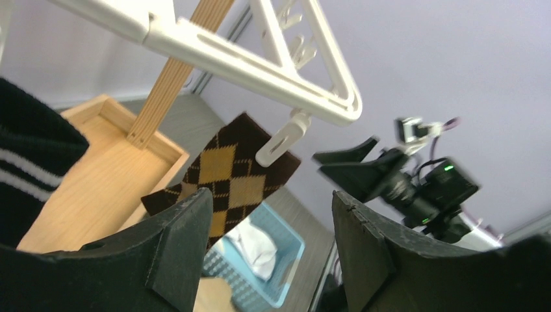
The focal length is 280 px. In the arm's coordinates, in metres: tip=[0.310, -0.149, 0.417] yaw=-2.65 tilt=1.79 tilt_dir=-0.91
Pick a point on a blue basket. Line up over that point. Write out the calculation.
Blue basket: at (258, 296)
Going straight down, the gripper lands: below the picture
Error right in the picture ≈ 0.211 m
Error up in the picture ≈ 0.168 m
Picture right, in the arm's axes = (cos(yaw), sin(yaw)) = (cos(-2.65), sin(-2.65)) = (-0.882, -0.472)
Picture up, in the arm's axes = (-sin(yaw), cos(yaw)) = (0.472, -0.882)
Move = error right × picture right + error up × picture up = 0.211 × (-0.882, -0.472) + 0.168 × (0.472, -0.882) = (-0.107, -0.248) m
Goal = tip + move = (0.310, -0.149) + (-0.107, -0.248) = (0.203, -0.397) m
Length of the move = √((-0.107)² + (-0.248)²) = 0.270 m
Lined up to begin with (within 0.02 m)? 0.270 ≥ 0.02, so no
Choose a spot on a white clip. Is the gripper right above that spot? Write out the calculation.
White clip: at (292, 132)
Going straight down, the gripper lands: below the picture
Error right in the picture ≈ 0.017 m
Error up in the picture ≈ 0.079 m
Picture right, in the arm's axes = (cos(yaw), sin(yaw)) = (cos(-2.65), sin(-2.65)) = (-0.882, -0.472)
Picture up, in the arm's axes = (-sin(yaw), cos(yaw)) = (0.472, -0.882)
Move = error right × picture right + error up × picture up = 0.017 × (-0.882, -0.472) + 0.079 × (0.472, -0.882) = (0.022, -0.078) m
Goal = tip + move = (0.310, -0.149) + (0.022, -0.078) = (0.332, -0.227) m
Length of the move = √(0.022² + (-0.078)²) = 0.081 m
Lined up (within 0.02 m)? 0.081 ≥ 0.02, so no
